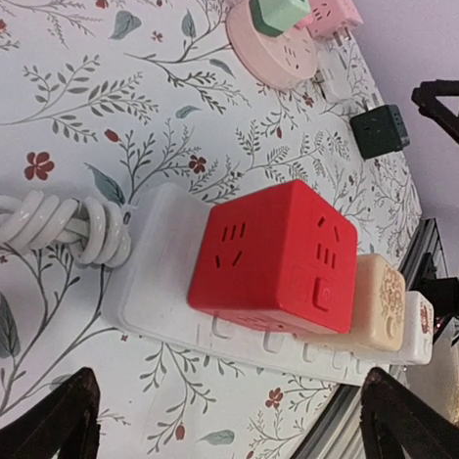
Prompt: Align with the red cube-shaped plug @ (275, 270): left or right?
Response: Right.

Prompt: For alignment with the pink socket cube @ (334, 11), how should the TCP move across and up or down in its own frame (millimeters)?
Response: Right by 126mm, up by 175mm.

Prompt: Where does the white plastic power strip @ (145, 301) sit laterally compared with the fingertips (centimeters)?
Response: Left by 4.0cm.

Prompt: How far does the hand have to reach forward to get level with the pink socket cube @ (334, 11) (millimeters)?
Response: Roughly 355mm.

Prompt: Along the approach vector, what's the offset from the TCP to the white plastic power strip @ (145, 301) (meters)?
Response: Roughly 0.056m.

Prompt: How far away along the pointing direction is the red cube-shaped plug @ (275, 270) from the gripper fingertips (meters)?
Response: Roughly 0.045m.

